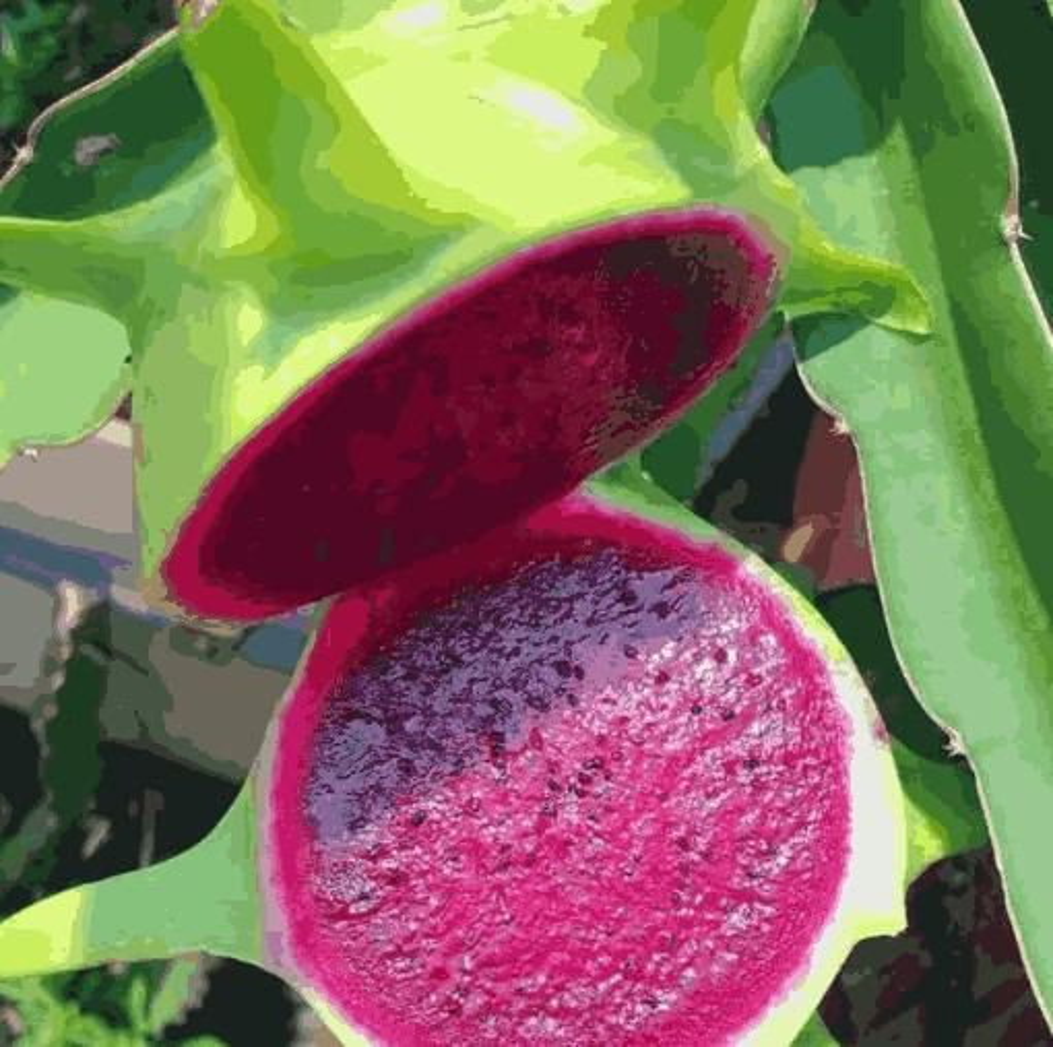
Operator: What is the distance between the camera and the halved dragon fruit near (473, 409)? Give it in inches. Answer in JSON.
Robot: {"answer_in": 11.3}
